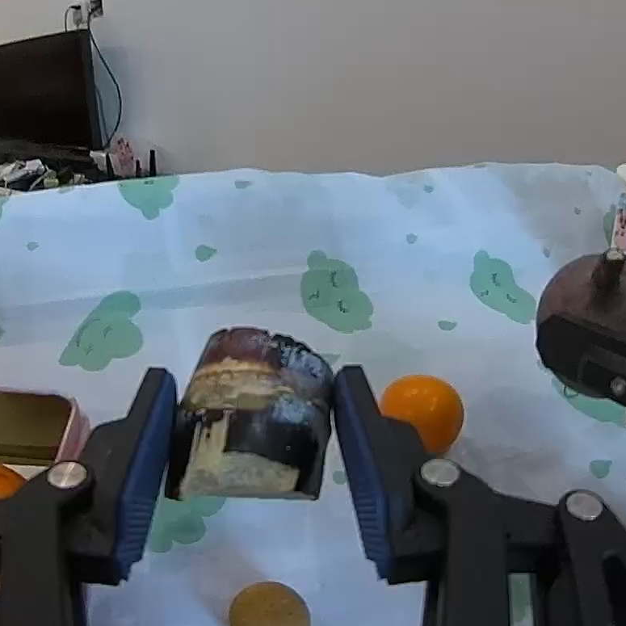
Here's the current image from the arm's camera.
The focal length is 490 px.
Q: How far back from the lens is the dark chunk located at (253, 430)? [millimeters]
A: approx. 100 mm
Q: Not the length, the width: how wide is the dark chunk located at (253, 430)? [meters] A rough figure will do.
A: approx. 0.04 m
